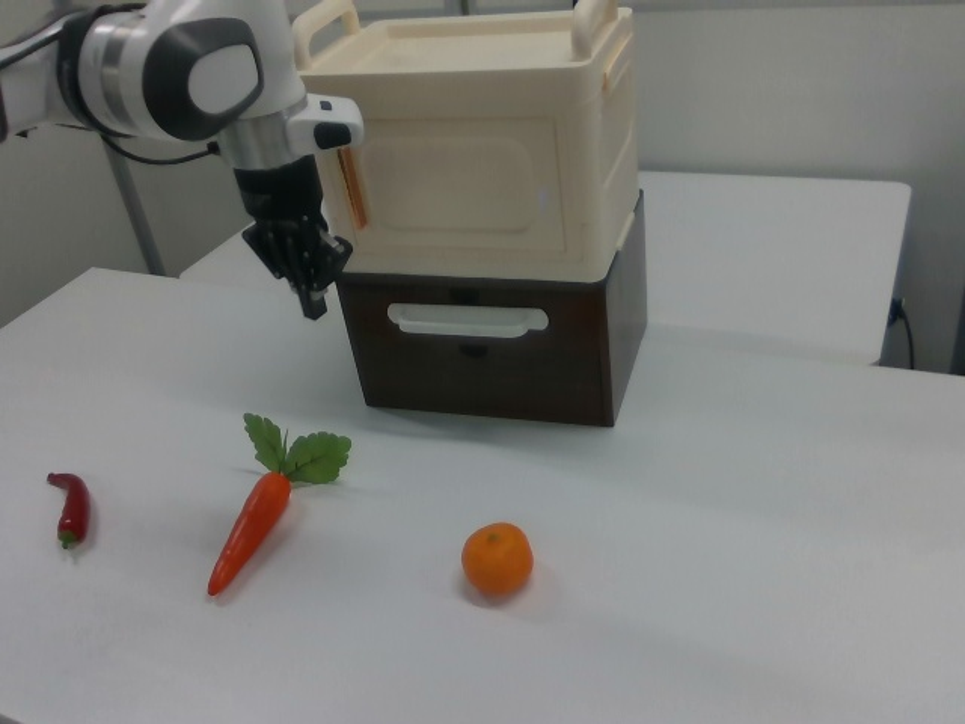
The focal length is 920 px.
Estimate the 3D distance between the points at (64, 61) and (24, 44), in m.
0.037
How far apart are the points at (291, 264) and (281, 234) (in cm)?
3.5
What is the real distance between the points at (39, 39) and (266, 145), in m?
0.190
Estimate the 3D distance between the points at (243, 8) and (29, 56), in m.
0.169
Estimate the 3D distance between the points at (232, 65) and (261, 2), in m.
0.070
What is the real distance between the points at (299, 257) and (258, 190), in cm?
8.2
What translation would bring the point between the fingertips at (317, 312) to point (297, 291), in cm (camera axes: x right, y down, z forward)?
-1.6, -2.0, -2.2
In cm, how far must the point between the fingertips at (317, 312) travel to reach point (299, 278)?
4.6
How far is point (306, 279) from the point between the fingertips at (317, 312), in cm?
5.5
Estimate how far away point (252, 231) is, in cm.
92.6
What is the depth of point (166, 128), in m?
0.705
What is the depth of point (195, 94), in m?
0.697
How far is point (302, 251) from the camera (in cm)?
89.2
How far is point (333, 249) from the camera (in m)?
0.871
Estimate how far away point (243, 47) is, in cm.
72.4
